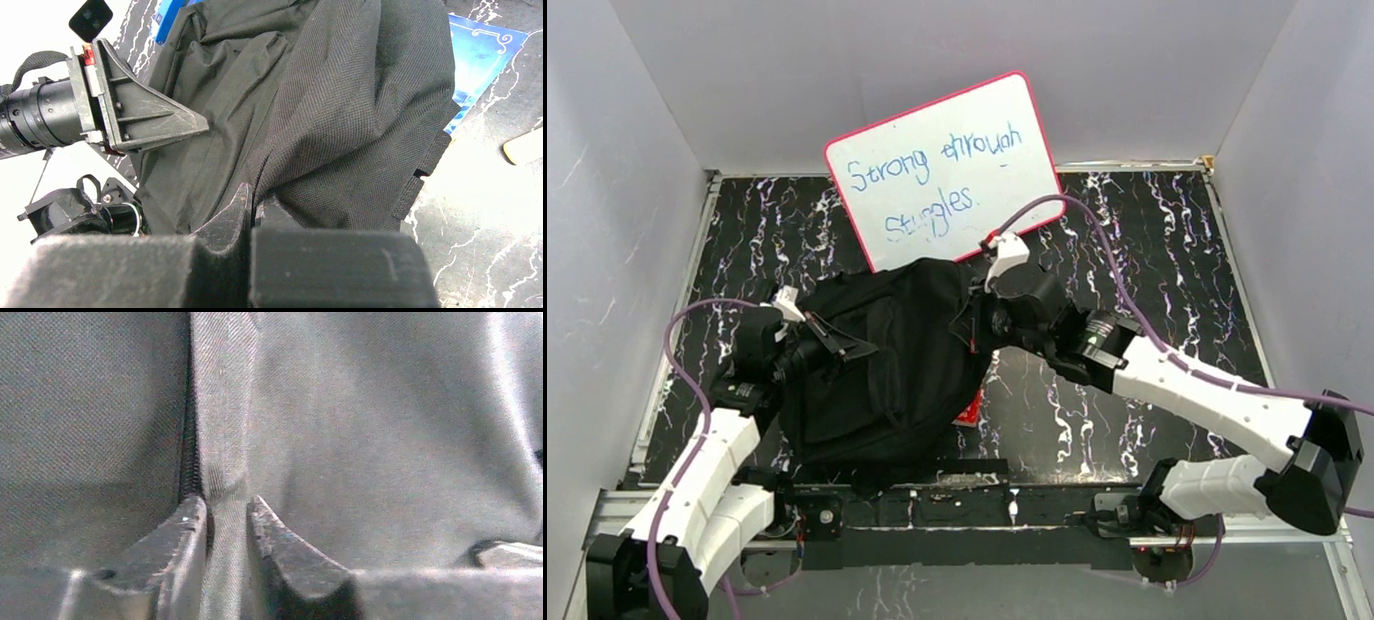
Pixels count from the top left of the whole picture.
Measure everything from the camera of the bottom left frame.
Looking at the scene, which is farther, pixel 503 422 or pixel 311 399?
pixel 503 422

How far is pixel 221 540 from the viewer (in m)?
0.149

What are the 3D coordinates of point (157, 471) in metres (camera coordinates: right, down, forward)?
(-0.041, 0.002, 0.140)

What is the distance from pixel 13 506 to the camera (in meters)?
0.120

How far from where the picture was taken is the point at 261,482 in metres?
0.164

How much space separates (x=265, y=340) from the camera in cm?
15.2

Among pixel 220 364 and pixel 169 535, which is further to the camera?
pixel 220 364

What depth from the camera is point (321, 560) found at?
85mm

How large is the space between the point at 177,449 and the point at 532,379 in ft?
0.642

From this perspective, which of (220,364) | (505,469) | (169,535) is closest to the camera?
(169,535)

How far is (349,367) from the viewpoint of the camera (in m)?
0.175

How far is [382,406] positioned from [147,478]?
0.111 meters

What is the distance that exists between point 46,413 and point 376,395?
136 mm

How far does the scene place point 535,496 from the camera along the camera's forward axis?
224 mm

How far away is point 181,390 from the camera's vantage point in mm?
138

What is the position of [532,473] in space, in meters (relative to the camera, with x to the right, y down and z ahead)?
(0.136, 0.004, 0.221)

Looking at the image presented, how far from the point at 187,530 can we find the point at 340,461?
97 mm
